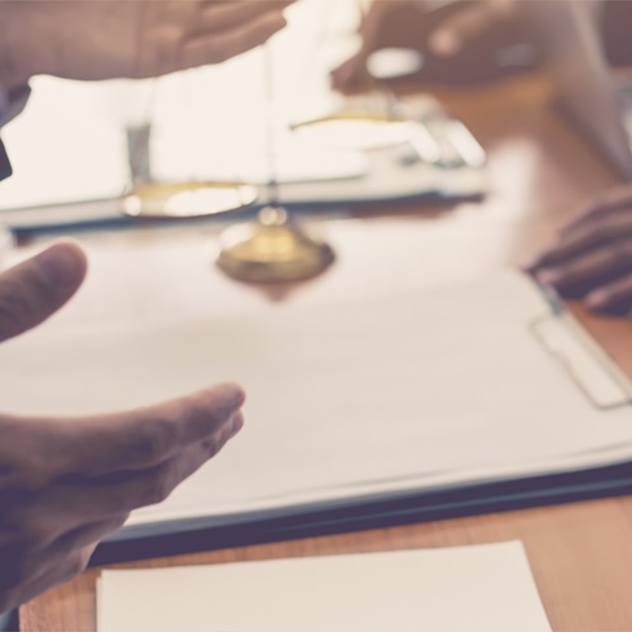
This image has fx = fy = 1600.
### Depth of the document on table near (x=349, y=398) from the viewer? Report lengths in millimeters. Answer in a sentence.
The document on table near (x=349, y=398) is at a depth of 717 millimeters.

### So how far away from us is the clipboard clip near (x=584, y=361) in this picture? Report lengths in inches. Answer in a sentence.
Looking through the camera, the clipboard clip near (x=584, y=361) is about 29.7 inches away.

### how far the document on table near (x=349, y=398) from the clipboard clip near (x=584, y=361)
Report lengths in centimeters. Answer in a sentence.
The distance of the document on table near (x=349, y=398) from the clipboard clip near (x=584, y=361) is about 11.4 centimeters.

